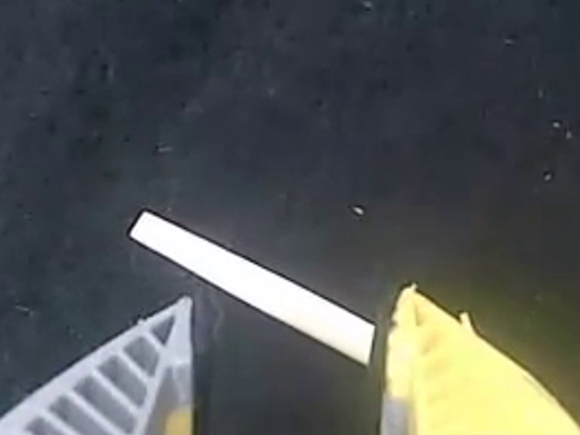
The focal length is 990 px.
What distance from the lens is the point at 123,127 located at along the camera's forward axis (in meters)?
0.150

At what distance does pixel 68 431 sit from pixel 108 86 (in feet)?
0.208

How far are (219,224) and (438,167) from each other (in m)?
0.035

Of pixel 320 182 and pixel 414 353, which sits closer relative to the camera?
pixel 414 353

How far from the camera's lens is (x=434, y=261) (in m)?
0.152

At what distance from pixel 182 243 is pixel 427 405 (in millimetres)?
51

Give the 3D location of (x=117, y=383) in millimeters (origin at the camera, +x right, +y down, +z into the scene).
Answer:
(-19, 18, 111)

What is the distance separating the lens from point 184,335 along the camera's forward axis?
0.120 metres

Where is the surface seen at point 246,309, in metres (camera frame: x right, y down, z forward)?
(-0.007, 0.014, 0.151)

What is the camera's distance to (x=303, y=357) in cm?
15.2

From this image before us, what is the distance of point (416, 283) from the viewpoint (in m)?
0.152

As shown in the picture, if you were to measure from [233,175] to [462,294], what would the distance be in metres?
0.039

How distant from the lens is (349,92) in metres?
0.151

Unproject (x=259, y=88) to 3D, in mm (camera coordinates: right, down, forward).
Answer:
(-5, -20, 150)

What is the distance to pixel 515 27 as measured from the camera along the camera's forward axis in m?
0.151

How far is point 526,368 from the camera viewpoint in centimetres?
15.3

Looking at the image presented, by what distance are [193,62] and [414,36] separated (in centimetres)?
3.4

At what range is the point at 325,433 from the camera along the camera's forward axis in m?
0.151

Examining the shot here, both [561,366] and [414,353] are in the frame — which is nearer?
[414,353]

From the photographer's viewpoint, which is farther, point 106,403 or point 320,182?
point 320,182
